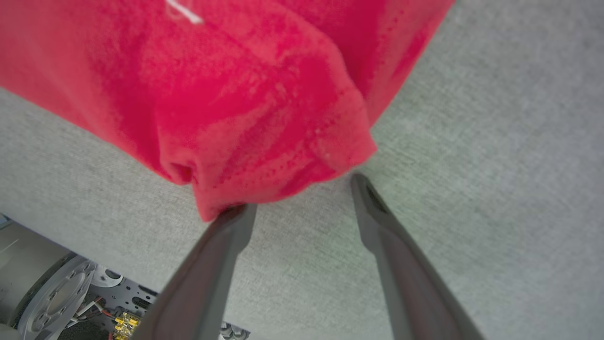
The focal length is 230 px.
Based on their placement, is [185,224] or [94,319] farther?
[94,319]

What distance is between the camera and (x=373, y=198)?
0.09m

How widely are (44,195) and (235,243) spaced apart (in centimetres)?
11.7

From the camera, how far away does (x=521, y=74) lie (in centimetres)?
7.8

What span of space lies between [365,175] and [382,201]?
0.046 feet

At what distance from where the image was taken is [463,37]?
0.07 meters

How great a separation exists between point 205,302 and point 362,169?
0.230 feet

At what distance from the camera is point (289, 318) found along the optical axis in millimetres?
138

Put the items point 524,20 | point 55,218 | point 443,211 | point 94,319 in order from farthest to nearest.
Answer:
point 94,319, point 55,218, point 443,211, point 524,20

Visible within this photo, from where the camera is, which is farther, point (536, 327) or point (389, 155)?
point (536, 327)

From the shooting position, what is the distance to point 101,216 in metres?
0.12

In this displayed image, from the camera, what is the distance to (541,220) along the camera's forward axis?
0.10m

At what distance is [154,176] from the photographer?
10.1 centimetres

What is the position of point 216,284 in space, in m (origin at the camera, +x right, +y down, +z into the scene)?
(-0.024, 0.033, 0.065)

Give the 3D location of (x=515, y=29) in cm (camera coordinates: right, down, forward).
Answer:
(7.2, -4.6, 7.4)

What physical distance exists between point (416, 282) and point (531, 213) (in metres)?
0.08

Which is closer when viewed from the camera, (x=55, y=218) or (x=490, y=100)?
(x=490, y=100)

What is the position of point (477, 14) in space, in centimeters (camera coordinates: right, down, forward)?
(5.7, -5.0, 7.2)

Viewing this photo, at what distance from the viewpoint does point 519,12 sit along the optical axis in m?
0.07

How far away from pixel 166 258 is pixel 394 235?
11.7cm

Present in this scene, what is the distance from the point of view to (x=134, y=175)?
4.00 inches

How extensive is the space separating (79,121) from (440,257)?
0.548 ft

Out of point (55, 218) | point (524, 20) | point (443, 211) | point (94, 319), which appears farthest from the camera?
point (94, 319)
